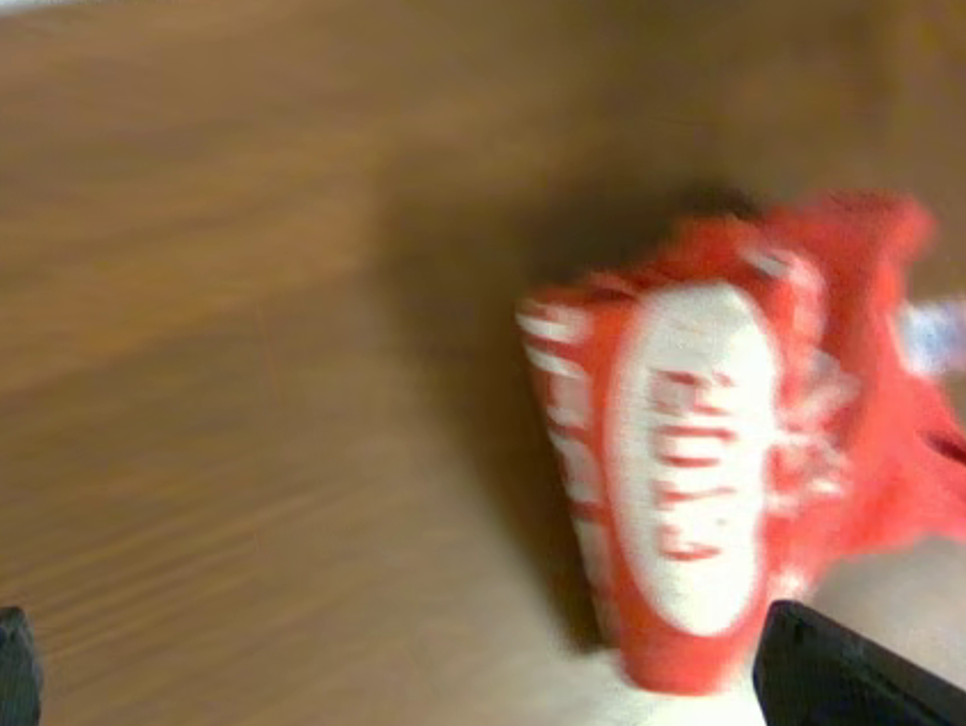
Question: What's the left-right separation from the fingertips to the T-shirt at [745, 472]? Give it in cm. Digits only. Positive means left.
Answer: -13.4

Question: How much reach is still needed along the approach axis to get level with the T-shirt at [745, 472]? Give it in cm. Digits only.
Answer: 17.3

